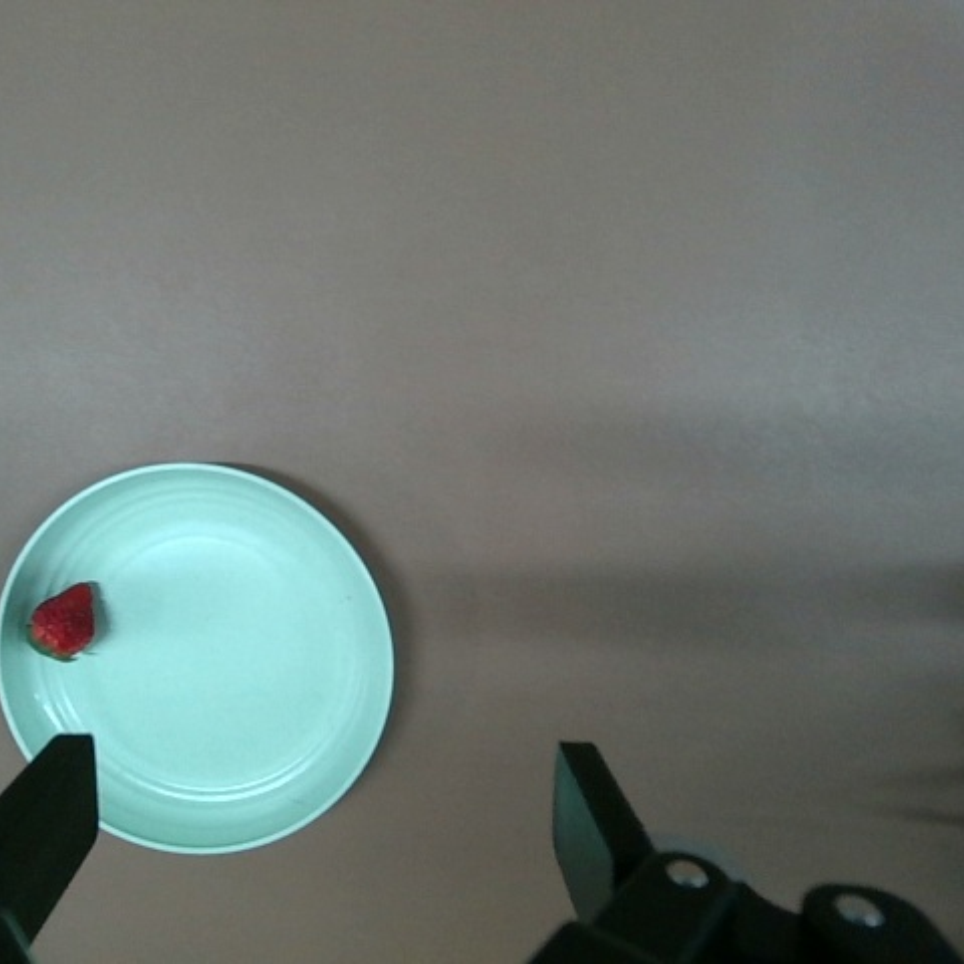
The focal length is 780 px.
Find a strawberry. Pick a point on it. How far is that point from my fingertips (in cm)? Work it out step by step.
Where the fingertips would meet: at (327, 785), depth ≈ 16.4 cm
Strawberry: at (65, 621), depth ≈ 38.0 cm
Ahead = object depth - fingertip depth = 38.0 - 16.4 = 21.6 cm
Right of the fingertips ≈ -14.2 cm
Down from the fingertips ≈ 0.2 cm
Distance = sqrt(ahead^2 + right^2 + down^2) = sqrt(21.6^2 + (-14.2)^2 + 0.2^2) = 25.9 cm
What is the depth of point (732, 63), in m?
0.364
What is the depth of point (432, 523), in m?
0.394
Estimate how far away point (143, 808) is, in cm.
40.3
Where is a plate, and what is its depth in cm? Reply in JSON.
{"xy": [270, 764], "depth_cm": 40.4}
